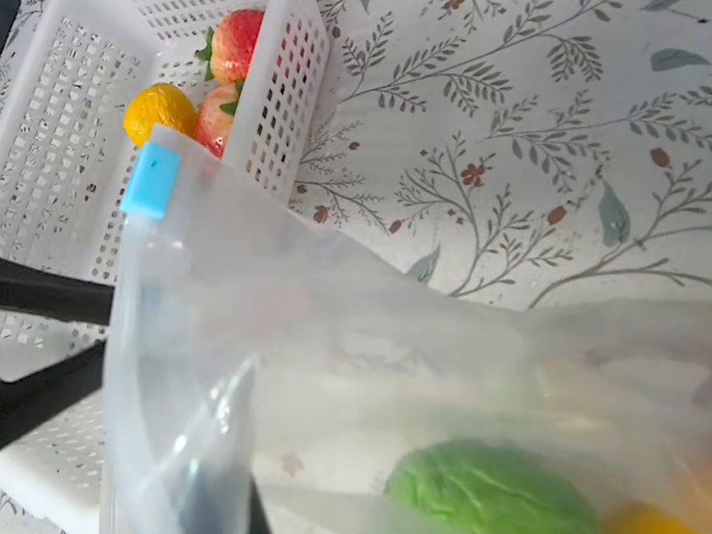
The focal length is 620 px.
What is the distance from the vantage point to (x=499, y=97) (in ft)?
1.20

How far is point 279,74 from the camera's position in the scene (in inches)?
13.89

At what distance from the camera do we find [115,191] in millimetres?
504

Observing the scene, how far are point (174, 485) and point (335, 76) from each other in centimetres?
37.4

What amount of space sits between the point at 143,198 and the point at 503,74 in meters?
0.29

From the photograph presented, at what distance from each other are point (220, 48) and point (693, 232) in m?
0.29

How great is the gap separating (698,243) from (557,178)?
0.208ft

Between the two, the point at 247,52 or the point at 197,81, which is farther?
the point at 197,81

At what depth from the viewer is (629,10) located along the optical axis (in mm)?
345

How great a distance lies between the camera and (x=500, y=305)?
34.0 centimetres

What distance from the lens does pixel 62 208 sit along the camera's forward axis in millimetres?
482

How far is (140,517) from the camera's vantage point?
8.1cm

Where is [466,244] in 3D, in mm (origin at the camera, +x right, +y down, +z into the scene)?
(54, -14, 355)

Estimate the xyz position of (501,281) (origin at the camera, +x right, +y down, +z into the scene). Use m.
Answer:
(0.068, 0.004, 0.342)

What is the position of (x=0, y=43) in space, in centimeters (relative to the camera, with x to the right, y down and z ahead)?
(-48.5, -28.1, 73.3)

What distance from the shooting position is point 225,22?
0.41 m

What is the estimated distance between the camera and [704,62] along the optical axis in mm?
323

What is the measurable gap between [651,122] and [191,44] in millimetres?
348

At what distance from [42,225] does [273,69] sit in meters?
0.26
